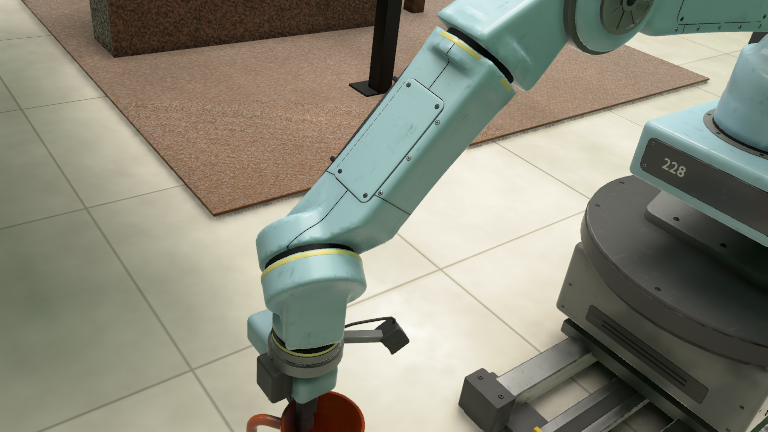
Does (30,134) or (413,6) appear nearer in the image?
(30,134)

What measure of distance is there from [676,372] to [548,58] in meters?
0.600

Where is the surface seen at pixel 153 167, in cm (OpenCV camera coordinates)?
(-50.9, -10.7, 146.7)

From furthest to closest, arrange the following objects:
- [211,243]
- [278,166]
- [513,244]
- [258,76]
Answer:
[258,76] → [278,166] → [513,244] → [211,243]

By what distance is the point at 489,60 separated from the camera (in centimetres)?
49.6

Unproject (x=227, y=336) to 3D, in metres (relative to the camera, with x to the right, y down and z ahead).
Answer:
(-0.250, 0.193, 1.061)

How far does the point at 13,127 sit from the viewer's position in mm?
1546

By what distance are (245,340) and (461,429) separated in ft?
1.195

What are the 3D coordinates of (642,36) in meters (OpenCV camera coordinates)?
(1.080, -0.750, 2.771)

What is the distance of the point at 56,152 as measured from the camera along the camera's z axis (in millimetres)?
1474

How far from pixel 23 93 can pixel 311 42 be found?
0.898 m

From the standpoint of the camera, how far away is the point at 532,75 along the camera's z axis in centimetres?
52.8

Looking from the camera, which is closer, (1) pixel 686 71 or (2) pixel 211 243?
(2) pixel 211 243

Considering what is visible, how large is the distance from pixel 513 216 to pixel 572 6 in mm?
983

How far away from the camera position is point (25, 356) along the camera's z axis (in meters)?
0.981

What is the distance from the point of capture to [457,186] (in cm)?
154.6

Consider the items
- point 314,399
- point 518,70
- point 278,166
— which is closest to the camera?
point 518,70

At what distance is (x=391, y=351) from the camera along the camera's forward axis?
64.8 centimetres

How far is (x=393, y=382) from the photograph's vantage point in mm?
1018

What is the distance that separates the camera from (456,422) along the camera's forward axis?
96.7 centimetres

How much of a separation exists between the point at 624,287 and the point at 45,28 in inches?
77.19

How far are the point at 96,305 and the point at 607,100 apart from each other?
161.5 centimetres

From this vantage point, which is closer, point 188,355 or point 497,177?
point 188,355
